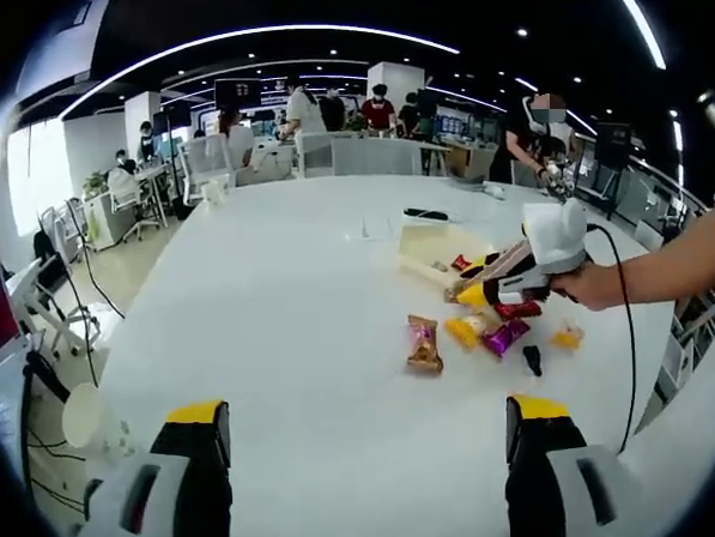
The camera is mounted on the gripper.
how far apart the spot at pixel (286, 402) and the spot at pixel (334, 308)
Give it in cm. Use a full sentence. The distance of the spot at pixel (286, 402) from the spot at pixel (334, 308) is about 15.4 centimetres.
how far apart the spot at pixel (236, 222) and the spot at pixel (529, 122)
Give it in cm. Use a full sentence. The distance of the spot at pixel (236, 222) from the spot at pixel (529, 122) is about 177.1 centimetres.
how far apart the spot at pixel (574, 246) and the spot at pixel (456, 134)
Give it in cm. Use a full sentence. The distance of the spot at pixel (574, 246) from the spot at pixel (456, 134) is about 627.9 centimetres.
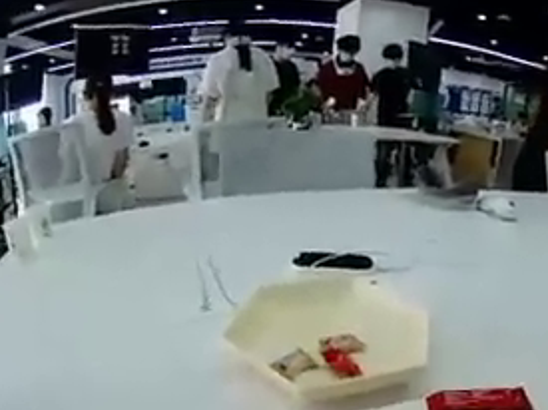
how far apart the spot at pixel (381, 126) and the spot at pixel (102, 249)
Give it in cm. Use a full sentence. The distance of the spot at pixel (381, 126) from the spot at pixel (102, 249) is about 383.5 centimetres.
how far apart the spot at pixel (547, 104) and the spot at pixel (497, 383)
Give it in cm. Use a full sentence. The distance of the spot at pixel (547, 104) from the spot at pixel (497, 383) is about 151.4 centimetres.
how far apart the spot at pixel (154, 176) and the spot at pixel (270, 221)
Give it in cm. Use a full sentence. The distance of the spot at pixel (154, 176) from the spot at pixel (270, 221) is about 191.8 centimetres.
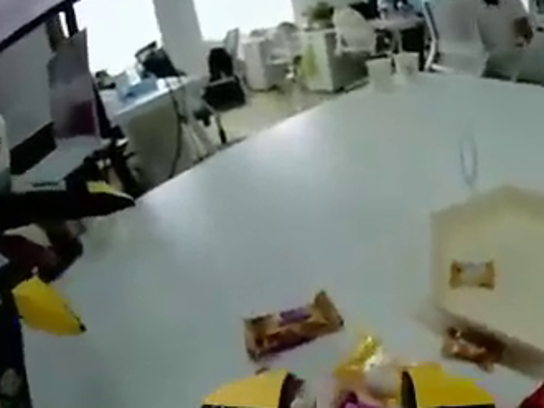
how far apart the spot at pixel (231, 73) and the spot at pixel (266, 208)
Give it in cm. Use a full sentence. The distance of the spot at pixel (231, 73) from the spot at pixel (266, 208) is about 209.6 centimetres.
how far apart the spot at pixel (172, 58) and the spot at pixel (271, 4)
Give it in cm. Use a full sentence. The distance of the spot at pixel (172, 58) from the spot at pixel (271, 4) is about 186.0 centimetres.
how far apart the spot at pixel (403, 194) and the spot at pixel (180, 258)
Give it in cm. Use a full sentence. The distance of the spot at pixel (403, 194) from the spot at pixel (180, 258) is about 30.4 centimetres.
